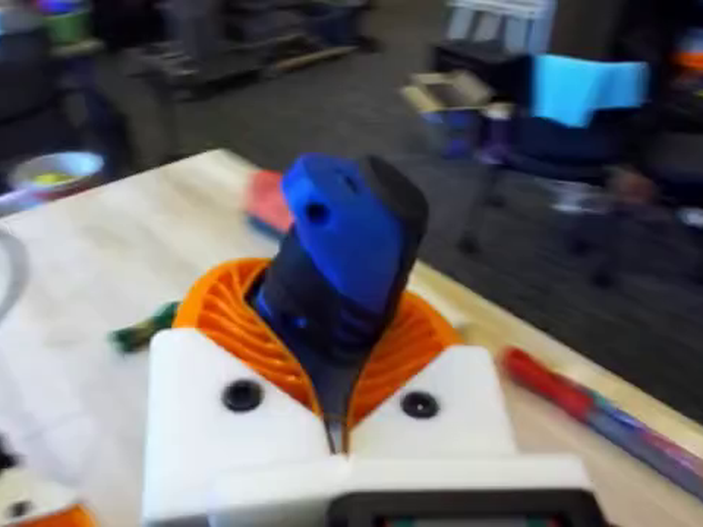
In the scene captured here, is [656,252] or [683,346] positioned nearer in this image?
[683,346]

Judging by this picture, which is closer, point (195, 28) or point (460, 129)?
point (460, 129)

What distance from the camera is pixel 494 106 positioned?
3.161 meters

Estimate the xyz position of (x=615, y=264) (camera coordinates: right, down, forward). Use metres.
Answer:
(1.170, 0.003, 2.425)

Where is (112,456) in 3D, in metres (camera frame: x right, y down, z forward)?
(-0.245, 0.197, 0.541)

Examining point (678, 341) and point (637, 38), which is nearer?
point (637, 38)

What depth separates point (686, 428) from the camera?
22.83 inches

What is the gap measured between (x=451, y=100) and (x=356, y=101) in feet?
2.905

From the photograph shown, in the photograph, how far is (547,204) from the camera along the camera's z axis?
9.347ft

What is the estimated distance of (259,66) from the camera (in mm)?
4153

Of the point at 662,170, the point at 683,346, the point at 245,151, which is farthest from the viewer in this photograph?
the point at 245,151

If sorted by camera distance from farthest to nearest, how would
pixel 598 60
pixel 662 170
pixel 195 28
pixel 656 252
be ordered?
pixel 195 28, pixel 656 252, pixel 662 170, pixel 598 60

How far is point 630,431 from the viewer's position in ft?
1.920

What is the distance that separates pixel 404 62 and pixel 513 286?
3223 mm

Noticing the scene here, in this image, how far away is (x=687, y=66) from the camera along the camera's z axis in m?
2.717

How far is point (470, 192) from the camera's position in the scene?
292.9 centimetres

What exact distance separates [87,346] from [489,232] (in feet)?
7.207

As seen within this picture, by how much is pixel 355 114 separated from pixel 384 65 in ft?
4.071

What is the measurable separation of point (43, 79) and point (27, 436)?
158.3 cm

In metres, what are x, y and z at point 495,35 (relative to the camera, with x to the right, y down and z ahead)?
(0.947, -1.503, 3.545)

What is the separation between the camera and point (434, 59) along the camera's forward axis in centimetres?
358.1

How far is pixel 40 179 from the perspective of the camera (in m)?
1.129

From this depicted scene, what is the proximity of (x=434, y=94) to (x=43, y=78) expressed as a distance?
2305 millimetres
